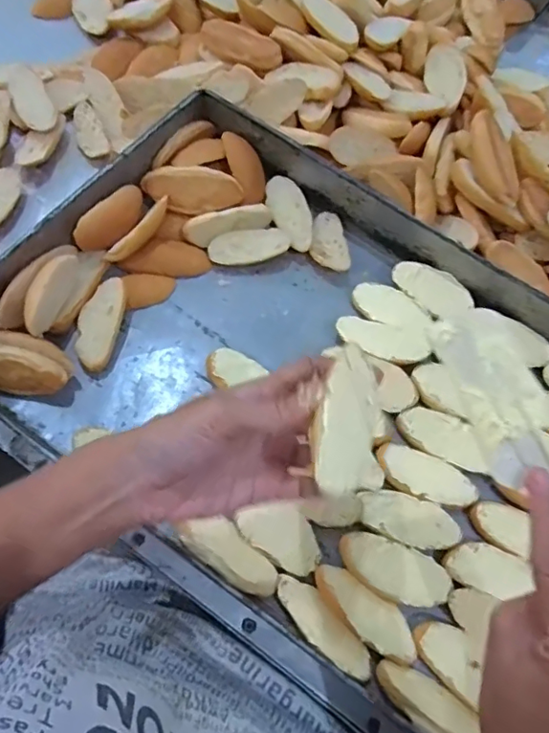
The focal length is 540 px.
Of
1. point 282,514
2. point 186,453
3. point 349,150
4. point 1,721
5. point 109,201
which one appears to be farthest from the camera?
point 349,150

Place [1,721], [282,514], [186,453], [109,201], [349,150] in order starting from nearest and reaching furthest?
[1,721] < [186,453] < [282,514] < [109,201] < [349,150]

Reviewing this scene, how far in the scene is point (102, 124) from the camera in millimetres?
568

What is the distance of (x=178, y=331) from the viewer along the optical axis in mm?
505

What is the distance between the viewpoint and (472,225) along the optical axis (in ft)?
1.69

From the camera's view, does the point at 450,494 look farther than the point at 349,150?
No

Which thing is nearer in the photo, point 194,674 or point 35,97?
point 194,674

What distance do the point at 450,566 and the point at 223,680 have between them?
19.5 cm

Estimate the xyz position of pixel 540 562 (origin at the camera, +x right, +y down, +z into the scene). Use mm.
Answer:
(125, 92, 252)

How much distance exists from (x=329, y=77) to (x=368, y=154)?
10.0 centimetres

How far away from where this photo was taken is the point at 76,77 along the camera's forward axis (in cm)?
58.9

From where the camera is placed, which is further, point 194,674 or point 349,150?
point 349,150

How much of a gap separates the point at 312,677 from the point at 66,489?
0.24m

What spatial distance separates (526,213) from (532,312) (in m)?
0.10

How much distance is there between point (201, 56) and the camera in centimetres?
61.1

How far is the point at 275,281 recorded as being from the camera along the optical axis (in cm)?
53.5

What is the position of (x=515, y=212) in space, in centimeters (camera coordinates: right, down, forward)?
(23.0, -14.7, 51.4)

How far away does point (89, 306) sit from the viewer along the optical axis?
48.6 cm

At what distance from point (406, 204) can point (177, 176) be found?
225 millimetres

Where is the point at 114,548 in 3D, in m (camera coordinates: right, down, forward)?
(-0.145, 0.165, 0.486)

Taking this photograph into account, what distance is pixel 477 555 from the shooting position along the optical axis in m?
0.43

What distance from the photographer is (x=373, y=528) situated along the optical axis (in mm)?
436

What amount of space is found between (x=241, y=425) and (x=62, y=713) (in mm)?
143
